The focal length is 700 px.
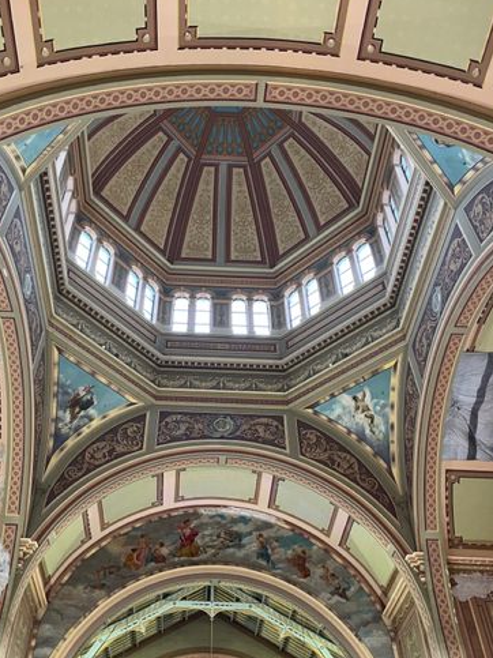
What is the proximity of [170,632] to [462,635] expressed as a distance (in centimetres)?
1226

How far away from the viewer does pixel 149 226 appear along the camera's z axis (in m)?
19.3

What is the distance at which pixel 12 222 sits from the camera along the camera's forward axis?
1243 centimetres

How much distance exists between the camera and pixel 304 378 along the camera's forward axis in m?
16.3

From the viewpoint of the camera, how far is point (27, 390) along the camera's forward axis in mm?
13748

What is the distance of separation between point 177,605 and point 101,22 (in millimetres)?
14830

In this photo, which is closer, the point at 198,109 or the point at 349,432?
the point at 349,432

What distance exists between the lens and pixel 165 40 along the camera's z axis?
7.95 meters

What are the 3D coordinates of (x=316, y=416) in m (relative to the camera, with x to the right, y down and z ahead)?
(1.62, 2.02, 16.24)

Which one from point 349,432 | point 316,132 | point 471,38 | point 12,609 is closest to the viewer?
point 471,38

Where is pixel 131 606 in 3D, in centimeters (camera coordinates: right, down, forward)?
(-299, 722, 1775)

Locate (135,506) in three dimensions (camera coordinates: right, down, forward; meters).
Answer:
(-2.76, 4.40, 17.13)

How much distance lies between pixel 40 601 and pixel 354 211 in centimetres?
1232

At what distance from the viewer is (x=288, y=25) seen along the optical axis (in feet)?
26.2

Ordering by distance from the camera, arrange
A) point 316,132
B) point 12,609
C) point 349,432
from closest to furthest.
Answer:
point 12,609 → point 349,432 → point 316,132

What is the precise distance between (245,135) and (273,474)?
31.6 ft

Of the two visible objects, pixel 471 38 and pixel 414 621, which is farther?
pixel 414 621

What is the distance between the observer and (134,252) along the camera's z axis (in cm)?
1847

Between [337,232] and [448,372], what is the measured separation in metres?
5.83

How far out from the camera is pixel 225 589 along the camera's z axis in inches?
848

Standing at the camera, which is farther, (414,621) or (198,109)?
(198,109)

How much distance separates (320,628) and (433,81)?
14230 millimetres

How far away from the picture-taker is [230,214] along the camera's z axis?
66.3ft
